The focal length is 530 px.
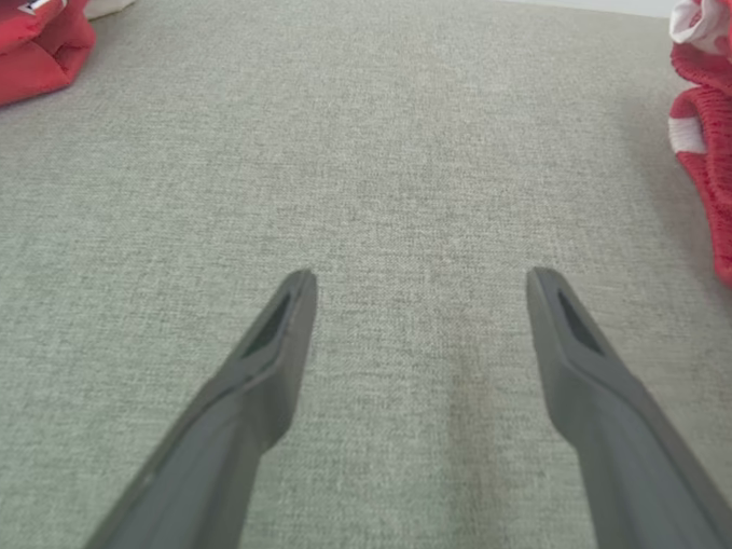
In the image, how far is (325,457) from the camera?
0.442ft

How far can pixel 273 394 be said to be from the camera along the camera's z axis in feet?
0.276

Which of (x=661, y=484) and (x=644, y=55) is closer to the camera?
(x=661, y=484)

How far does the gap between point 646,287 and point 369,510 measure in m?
0.114

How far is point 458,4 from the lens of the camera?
1.132 feet

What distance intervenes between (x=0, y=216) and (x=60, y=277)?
0.040 meters

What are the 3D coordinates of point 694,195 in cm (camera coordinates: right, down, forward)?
(13.2, -3.2, 19.4)

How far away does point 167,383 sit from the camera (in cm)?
14.7

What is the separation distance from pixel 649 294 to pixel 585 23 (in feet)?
0.818

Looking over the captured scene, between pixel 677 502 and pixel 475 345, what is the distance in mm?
94

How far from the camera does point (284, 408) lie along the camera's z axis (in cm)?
8.8

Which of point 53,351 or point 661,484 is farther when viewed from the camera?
point 53,351

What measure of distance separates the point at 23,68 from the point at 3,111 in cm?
2.1

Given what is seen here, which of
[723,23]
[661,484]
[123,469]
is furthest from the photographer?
[723,23]

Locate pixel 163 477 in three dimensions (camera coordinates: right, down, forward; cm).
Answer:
(-2.6, 2.6, 6.8)

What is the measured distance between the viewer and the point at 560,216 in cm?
18.6

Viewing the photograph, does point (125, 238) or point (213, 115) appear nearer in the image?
point (125, 238)

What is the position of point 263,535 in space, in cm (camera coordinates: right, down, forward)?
(-2.4, 6.2, 12.5)

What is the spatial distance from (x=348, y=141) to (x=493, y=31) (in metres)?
0.154

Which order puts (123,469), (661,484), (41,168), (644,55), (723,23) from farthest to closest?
(644,55) > (41,168) > (723,23) > (123,469) > (661,484)

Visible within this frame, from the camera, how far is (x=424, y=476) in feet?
0.431

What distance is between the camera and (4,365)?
0.150 meters

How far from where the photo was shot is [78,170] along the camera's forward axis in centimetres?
20.0
